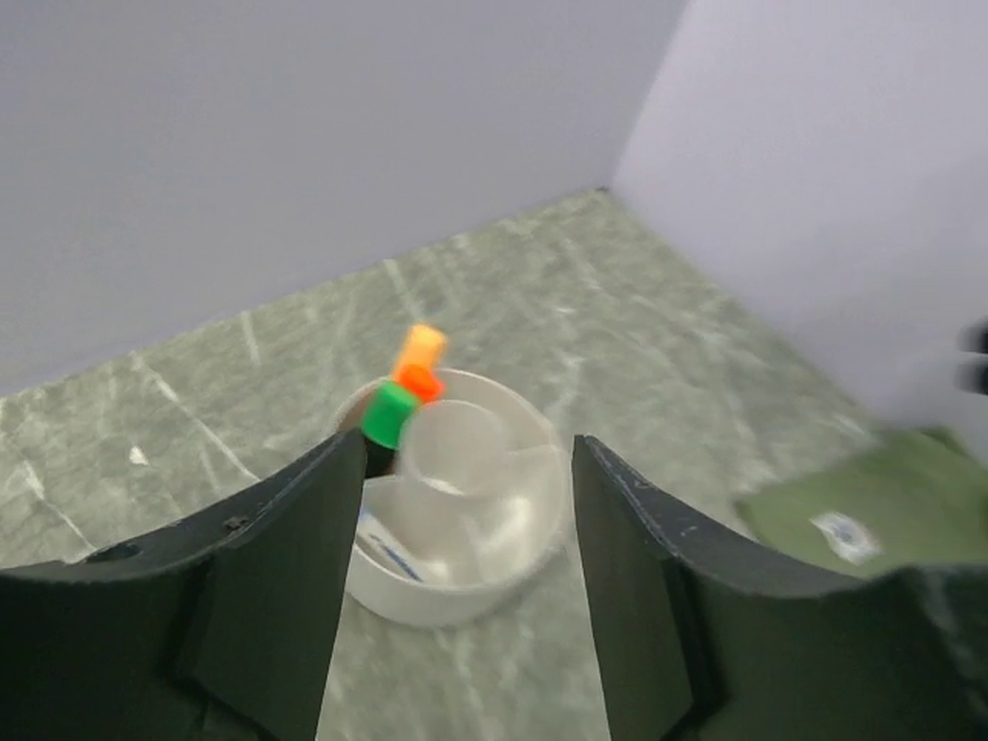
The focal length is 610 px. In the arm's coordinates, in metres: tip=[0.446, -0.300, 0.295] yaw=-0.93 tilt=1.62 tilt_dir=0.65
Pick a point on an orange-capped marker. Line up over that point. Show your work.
Orange-capped marker: pixel (417, 378)
Going straight down, the gripper lands at: (367, 715)
Gap right in the image ≈ -0.004 m
Gap up in the image ≈ 0.150 m
Image right, in the arm's axes = (cos(yaw), sin(yaw)) = (cos(-0.93), sin(-0.93)) = (0.598, -0.802)
Image up, in the arm's axes = (-sin(yaw), cos(yaw)) = (0.802, 0.598)
Move = gap right × image right + gap up × image up = -0.004 × (0.598, -0.802) + 0.150 × (0.802, 0.598) = (0.118, 0.093) m
New position = tip + move = (0.446, -0.300) + (0.118, 0.093) = (0.564, -0.207) m
Length of the move = √(0.118² + 0.093²) = 0.150 m
Lined up before moving (within 0.02 m)? 0.150 ≥ 0.02, so no
